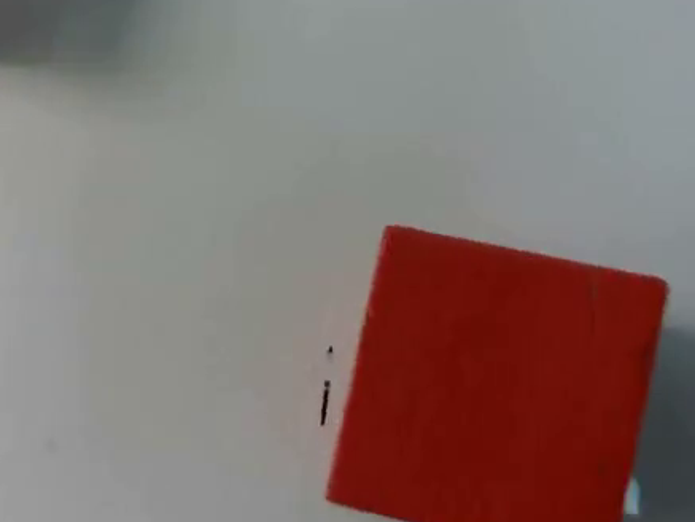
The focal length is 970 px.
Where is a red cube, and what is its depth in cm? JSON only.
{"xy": [500, 392], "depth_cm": 16.2}
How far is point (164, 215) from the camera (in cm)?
23.6
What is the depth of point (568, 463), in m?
0.159
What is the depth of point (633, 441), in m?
0.158
